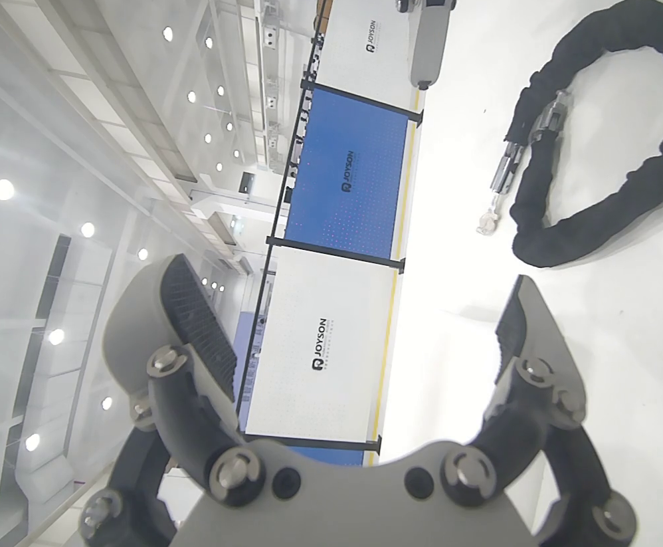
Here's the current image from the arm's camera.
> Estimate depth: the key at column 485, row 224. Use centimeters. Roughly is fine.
It's 32 centimeters away.
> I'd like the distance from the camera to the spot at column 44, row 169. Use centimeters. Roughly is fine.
The camera is 323 centimeters from the spot at column 44, row 169.
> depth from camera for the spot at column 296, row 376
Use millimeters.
Approximately 2600 millimeters.
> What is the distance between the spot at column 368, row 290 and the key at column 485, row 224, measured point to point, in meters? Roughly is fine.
Around 2.43 meters, point to point.
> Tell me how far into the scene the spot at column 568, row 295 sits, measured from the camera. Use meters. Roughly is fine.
0.22 meters, roughly.
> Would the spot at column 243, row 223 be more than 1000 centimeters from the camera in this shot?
No.
